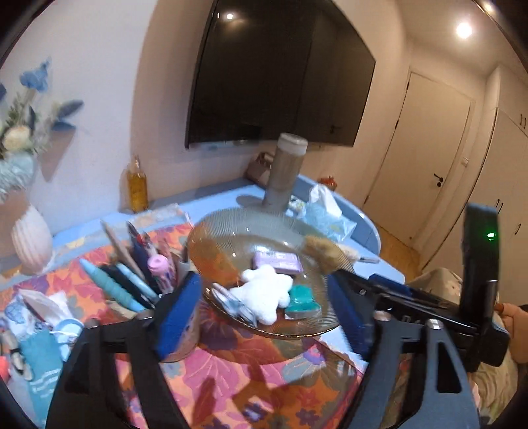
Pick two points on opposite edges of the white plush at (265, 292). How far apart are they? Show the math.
True size: about 8.4 cm
Opposite edges: (241, 273), (285, 307)
Size in pixels = sqrt((285 - 241)^2 + (307 - 273)^2) = 56 px
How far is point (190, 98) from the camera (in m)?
0.31
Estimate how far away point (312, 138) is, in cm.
66.7
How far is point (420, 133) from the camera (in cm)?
168.5
